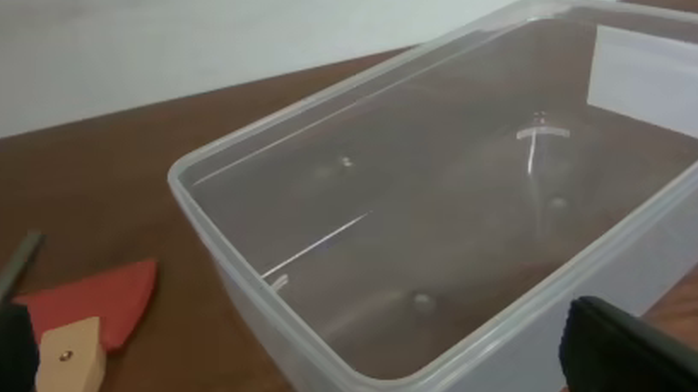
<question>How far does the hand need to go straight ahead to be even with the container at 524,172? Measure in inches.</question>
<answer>Close to 10.9 inches.</answer>
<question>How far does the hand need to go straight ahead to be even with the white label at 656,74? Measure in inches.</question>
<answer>Close to 10.8 inches.</answer>
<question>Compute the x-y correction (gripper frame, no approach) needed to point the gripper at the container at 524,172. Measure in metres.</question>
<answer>Move 0.159 metres right and 0.129 metres down.</answer>
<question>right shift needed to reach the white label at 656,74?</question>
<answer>yep</answer>
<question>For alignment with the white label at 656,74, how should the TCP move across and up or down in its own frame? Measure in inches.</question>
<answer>Go 9.2 inches right and 2.1 inches down.</answer>
